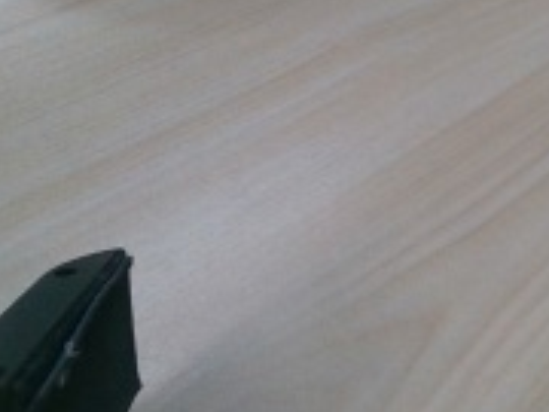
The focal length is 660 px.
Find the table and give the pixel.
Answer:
(340, 187)

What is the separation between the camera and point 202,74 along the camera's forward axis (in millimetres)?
176

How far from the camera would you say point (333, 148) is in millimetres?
173

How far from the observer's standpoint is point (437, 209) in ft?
0.558

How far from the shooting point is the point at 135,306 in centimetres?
14.0

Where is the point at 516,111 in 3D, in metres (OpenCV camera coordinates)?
(0.072, -0.028, 0.195)

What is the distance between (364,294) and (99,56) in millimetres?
90

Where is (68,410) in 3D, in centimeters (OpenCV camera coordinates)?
(-2.4, 2.3, 7.5)

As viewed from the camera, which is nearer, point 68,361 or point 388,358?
point 68,361

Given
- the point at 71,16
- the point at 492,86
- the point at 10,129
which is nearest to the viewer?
the point at 10,129

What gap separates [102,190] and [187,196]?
1.9 centimetres

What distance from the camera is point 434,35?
0.670 ft

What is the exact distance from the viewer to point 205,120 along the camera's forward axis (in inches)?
6.64

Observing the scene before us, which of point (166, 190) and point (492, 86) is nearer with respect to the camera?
point (166, 190)

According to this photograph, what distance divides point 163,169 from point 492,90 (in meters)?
0.103

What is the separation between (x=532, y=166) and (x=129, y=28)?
11.6 cm

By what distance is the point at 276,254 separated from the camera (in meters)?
0.153

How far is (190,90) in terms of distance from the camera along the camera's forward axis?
17.3 centimetres
